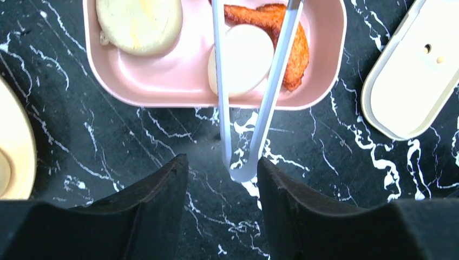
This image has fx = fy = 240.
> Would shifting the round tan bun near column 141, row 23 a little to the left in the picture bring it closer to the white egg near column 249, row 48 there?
no
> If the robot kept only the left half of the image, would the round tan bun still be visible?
yes
